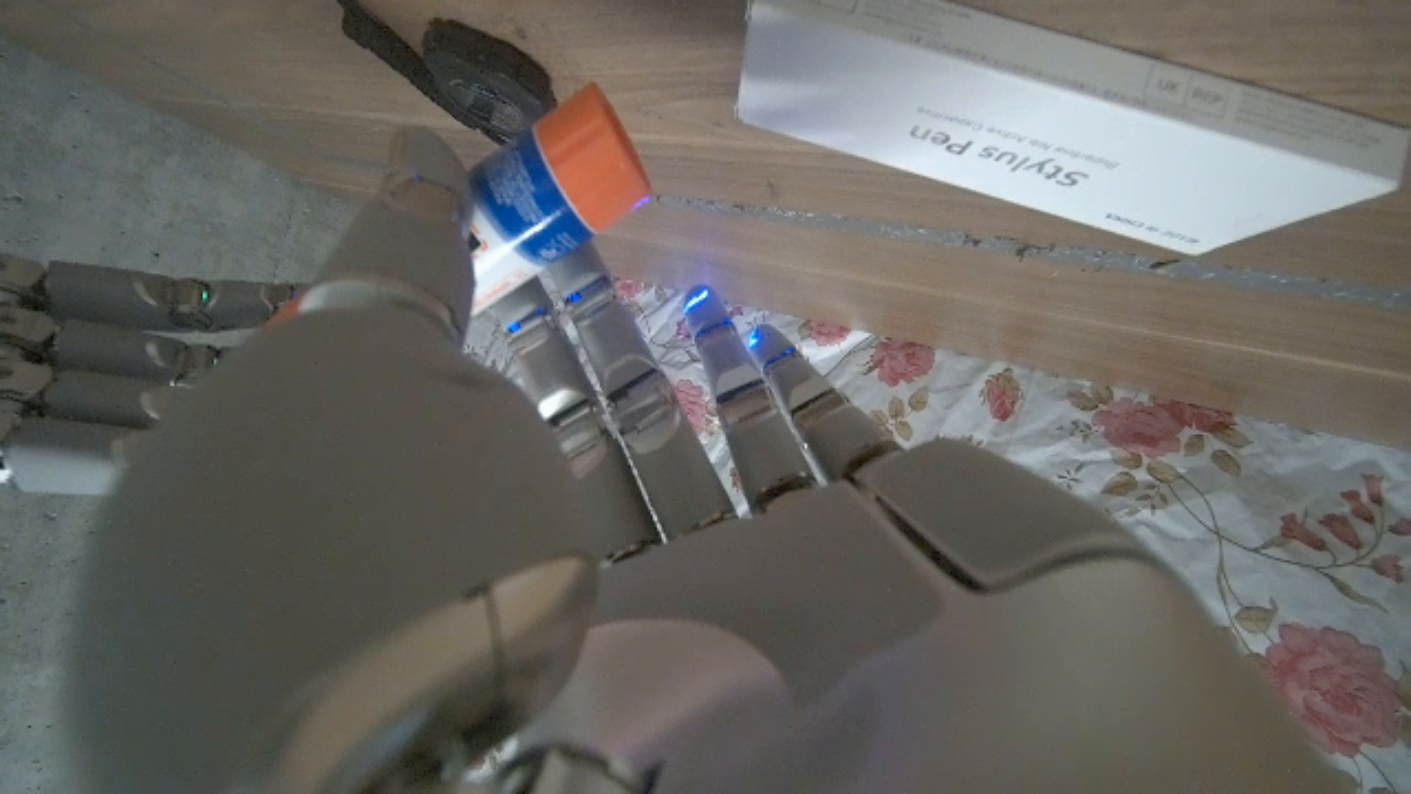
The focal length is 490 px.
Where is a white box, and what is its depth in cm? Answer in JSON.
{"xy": [1114, 140], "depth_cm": 15.2}
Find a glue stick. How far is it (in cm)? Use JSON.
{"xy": [521, 230], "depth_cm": 11.5}
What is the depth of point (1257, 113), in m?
0.14
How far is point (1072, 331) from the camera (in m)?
0.35
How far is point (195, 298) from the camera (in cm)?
19.8
